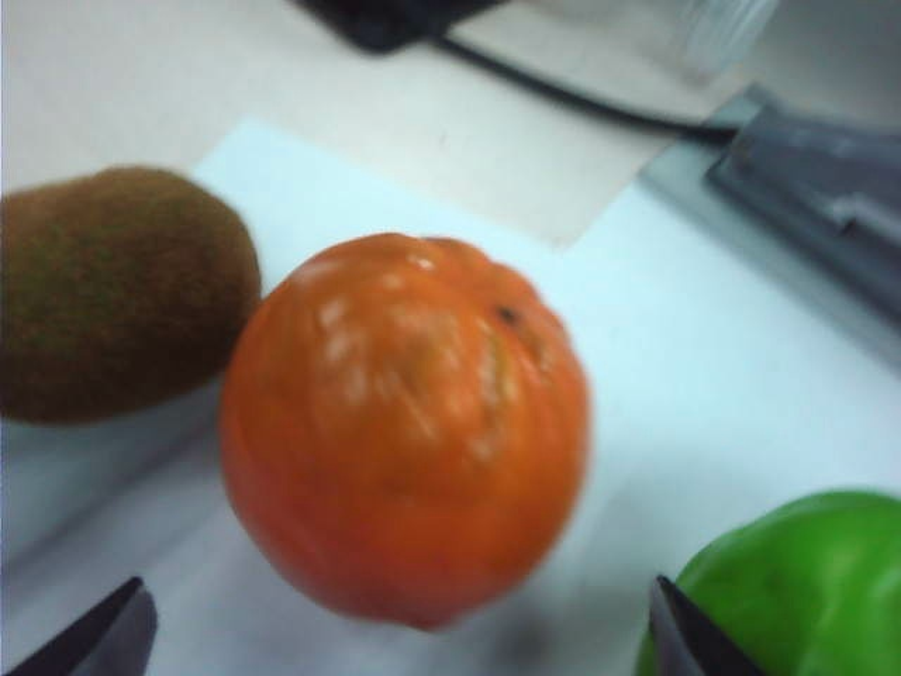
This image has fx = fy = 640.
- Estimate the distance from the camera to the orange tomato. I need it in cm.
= 9.9
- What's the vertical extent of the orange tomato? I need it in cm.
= 7.7
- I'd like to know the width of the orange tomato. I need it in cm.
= 6.7
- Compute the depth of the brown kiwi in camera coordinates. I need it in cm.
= 13.3
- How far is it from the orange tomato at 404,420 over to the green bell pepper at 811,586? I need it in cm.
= 7.5
